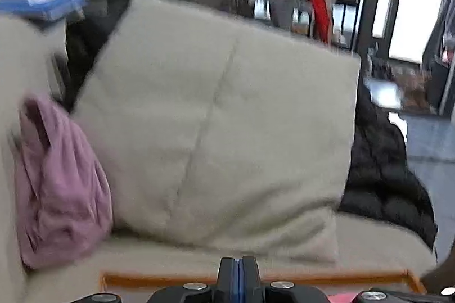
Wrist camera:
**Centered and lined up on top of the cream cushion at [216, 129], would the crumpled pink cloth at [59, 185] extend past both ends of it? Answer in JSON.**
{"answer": "no"}

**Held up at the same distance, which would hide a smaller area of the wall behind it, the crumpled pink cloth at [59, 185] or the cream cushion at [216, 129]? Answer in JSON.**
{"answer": "the crumpled pink cloth"}

